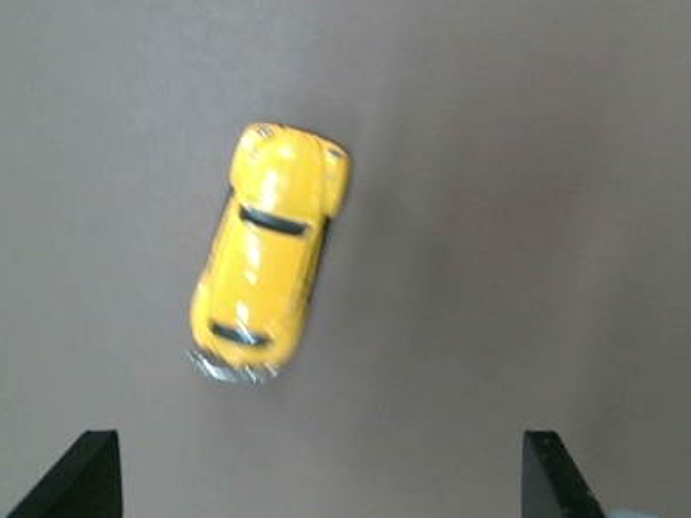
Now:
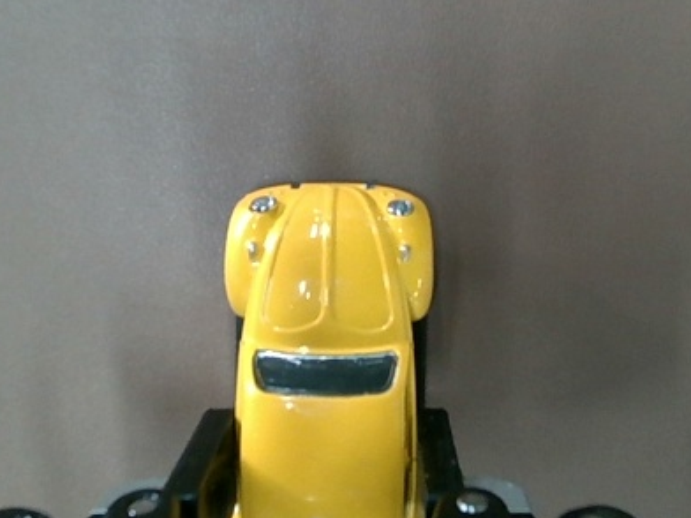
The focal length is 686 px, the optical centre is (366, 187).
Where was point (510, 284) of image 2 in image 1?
[384, 207]
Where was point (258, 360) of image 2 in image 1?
[242, 208]
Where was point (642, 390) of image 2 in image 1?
[441, 283]
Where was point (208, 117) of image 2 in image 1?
[242, 73]
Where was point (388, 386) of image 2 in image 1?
[302, 236]
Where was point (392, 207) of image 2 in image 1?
[330, 152]
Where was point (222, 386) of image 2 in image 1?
[212, 224]
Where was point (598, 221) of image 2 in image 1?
[440, 184]
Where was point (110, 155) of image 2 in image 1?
[181, 80]
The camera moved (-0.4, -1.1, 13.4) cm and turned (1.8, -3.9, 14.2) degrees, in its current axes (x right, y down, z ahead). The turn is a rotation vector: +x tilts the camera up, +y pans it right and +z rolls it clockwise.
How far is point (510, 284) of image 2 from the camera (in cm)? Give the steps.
Same point in image 1: (384, 207)
Lens distortion: small
Corrected for the turn = (384, 207) rotated by (-1.8, 3.9, -14.2) degrees = (438, 218)
Parallax in x = 438 - 510 = -72 px
Pixels from centre = 438 - 366 = 72 px
Depth = (focal length * move right - pixels from centre * move ahead) / parallax = (686 * (-0.4) - 72 * 13.4) / (-72) = (-274.4 - 964.8) / (-72) = -1239.2 / (-72) = 17.2 cm
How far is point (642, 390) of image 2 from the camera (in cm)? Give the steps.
Same point in image 1: (441, 283)
Lens distortion: small
Corrected for the turn = (441, 283) rotated by (-1.8, 3.9, -14.2) degrees = (513, 279)
Parallax in x = 513 - 642 = -129 px
Pixels from centre = 513 - 366 = 147 px
Depth = (focal length * move right - pixels from centre * move ahead) / parallax = (686 * (-0.4) - 147 * 13.4) / (-129) = (-274.4 - 1969.8) / (-129) = -2244.2 / (-129) = 17.4 cm
